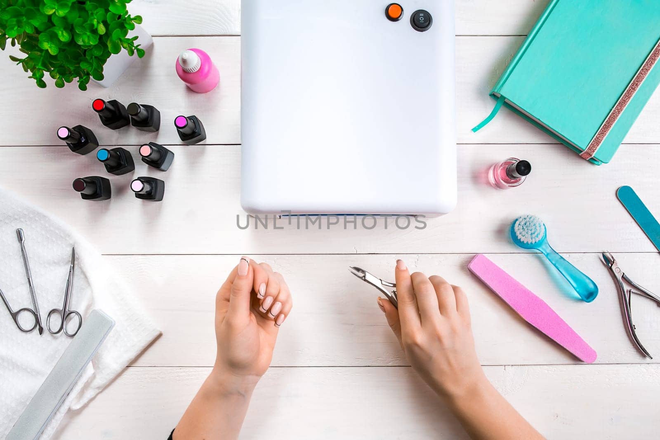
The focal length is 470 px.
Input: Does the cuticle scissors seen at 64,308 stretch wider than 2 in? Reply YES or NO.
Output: NO
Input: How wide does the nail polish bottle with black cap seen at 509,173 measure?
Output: 1.2 in
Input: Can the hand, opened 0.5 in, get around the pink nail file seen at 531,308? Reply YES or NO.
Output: NO
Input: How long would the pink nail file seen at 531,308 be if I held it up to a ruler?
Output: 7.0 in
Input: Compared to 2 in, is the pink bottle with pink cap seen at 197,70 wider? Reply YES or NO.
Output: NO
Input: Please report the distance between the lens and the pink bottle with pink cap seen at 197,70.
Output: 19.6 in
